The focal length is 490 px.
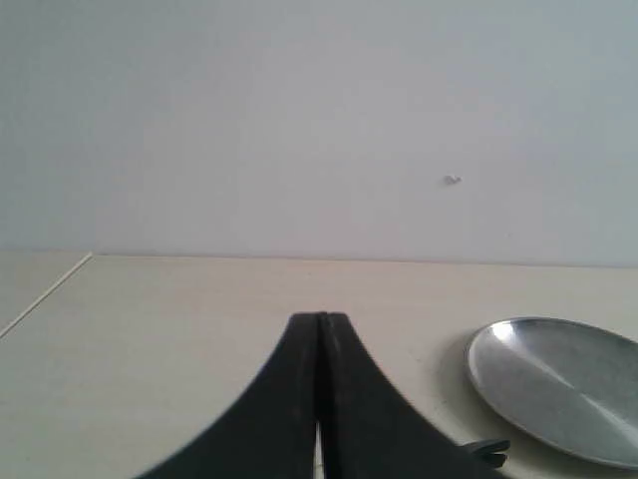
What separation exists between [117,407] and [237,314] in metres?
0.17

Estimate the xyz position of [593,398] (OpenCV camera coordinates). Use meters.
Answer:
(0.240, 0.157, 0.430)

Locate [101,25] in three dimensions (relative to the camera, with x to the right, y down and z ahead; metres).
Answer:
(-0.251, -0.223, 0.576)

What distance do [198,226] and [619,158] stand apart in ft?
1.80

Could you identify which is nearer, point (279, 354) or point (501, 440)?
point (279, 354)

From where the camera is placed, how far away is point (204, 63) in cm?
58.6

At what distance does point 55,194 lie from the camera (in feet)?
2.20

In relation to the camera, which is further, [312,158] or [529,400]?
[312,158]

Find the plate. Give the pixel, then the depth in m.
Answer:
(557, 384), 0.447 m

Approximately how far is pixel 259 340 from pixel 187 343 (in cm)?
7.4

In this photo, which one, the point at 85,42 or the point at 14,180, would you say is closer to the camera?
the point at 85,42

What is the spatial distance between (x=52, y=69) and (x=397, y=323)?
50.9 centimetres

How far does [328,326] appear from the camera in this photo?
10.6 centimetres

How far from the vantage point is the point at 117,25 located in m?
0.57

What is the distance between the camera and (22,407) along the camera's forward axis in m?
0.42

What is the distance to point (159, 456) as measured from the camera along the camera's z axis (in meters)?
0.38

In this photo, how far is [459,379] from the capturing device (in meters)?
0.46

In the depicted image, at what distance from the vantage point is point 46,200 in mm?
676
